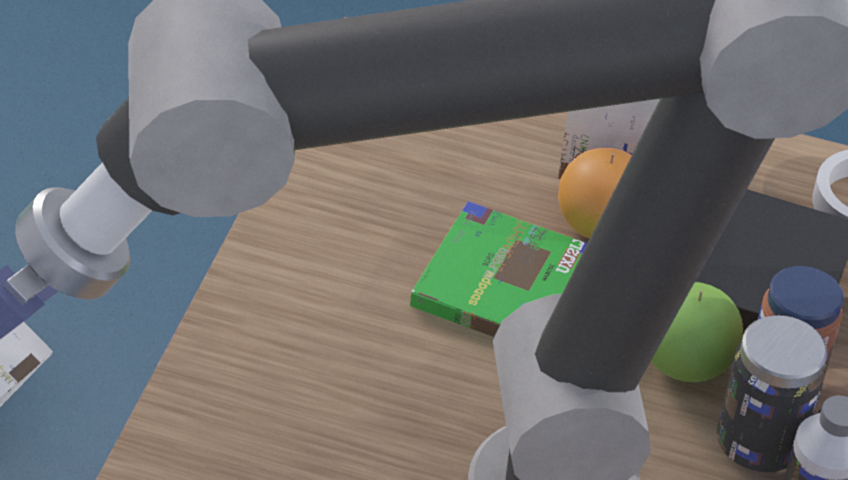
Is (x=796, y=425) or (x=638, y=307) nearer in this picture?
(x=638, y=307)

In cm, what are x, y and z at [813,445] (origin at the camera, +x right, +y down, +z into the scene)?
(29.5, 15.5, 174.4)

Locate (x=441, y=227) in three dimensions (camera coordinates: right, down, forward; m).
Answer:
(0.015, -0.011, 2.009)

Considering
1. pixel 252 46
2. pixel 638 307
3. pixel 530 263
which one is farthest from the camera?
pixel 530 263

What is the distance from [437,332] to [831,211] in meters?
0.38

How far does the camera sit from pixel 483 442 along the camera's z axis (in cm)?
180.1

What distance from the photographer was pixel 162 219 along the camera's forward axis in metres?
3.24

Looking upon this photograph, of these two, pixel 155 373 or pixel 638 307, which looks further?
pixel 155 373

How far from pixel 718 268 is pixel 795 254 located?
0.234 ft

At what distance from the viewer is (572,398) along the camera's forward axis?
1.63 meters

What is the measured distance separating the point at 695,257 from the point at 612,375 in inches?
4.82

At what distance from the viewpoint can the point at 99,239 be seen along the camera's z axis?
151.7 cm

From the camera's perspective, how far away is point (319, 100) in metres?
1.44

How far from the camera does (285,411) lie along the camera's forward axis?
1.85 meters

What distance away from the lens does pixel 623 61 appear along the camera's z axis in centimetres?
142.7

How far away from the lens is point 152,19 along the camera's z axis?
4.831 feet

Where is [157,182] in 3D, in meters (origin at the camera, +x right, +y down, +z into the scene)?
(-0.167, -0.036, 1.447)

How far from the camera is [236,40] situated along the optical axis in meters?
1.45

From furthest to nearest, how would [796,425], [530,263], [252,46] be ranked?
[530,263] → [796,425] → [252,46]

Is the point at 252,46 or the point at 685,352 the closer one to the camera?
the point at 252,46

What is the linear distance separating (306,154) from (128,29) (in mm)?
1515

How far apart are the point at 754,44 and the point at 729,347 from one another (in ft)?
1.67

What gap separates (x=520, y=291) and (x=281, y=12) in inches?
67.18
